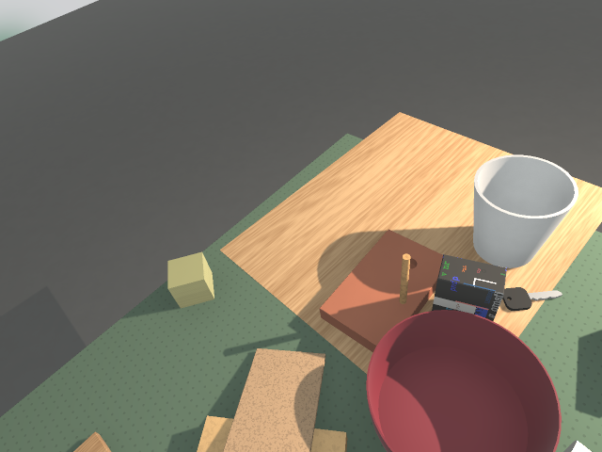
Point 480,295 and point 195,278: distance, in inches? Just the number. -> 10.6
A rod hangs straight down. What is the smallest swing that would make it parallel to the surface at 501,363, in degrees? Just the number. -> 16
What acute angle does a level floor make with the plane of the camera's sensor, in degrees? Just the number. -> 43
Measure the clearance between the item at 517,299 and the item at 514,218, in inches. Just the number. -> 1.0
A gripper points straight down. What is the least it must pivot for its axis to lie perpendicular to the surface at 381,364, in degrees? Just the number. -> 79
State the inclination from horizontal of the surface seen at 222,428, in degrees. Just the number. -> 0
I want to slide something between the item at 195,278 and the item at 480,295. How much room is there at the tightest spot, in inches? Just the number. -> 8.8
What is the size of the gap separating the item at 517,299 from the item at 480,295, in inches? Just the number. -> 0.7
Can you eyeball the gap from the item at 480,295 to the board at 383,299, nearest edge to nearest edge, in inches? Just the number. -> 0.2
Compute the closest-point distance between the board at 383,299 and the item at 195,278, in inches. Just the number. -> 4.7
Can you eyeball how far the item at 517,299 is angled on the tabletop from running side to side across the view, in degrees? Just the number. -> 2
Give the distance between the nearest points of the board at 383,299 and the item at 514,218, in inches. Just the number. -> 1.4
